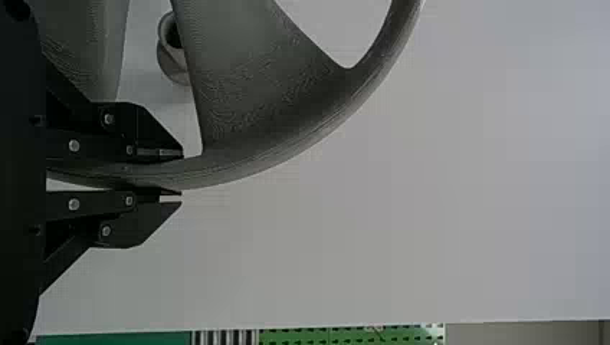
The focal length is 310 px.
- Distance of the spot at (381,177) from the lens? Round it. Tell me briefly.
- The spot at (381,177) has a depth from the camera of 0.39 m.
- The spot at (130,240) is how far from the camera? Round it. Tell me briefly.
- In camera coordinates, the spot at (130,240) has a depth of 0.12 m.
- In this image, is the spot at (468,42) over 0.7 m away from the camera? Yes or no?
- No
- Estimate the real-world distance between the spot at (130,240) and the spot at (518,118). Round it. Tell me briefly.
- The 3D distance between the spot at (130,240) and the spot at (518,118) comes to 0.47 m.
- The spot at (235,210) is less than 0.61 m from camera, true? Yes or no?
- Yes
